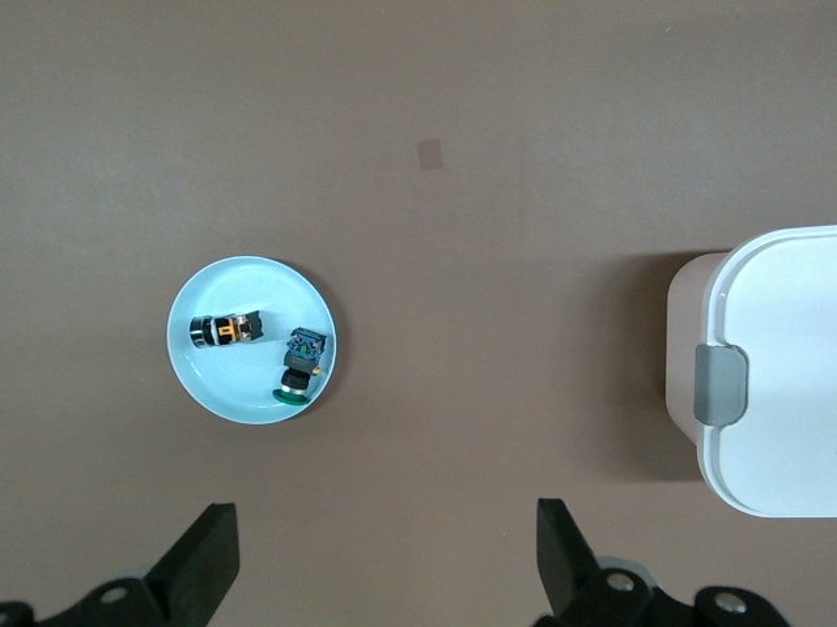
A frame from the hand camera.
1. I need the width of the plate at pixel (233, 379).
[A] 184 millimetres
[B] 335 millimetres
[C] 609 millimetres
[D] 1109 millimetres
[A]
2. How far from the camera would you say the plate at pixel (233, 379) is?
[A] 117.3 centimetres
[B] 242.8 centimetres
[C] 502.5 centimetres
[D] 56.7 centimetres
[D]
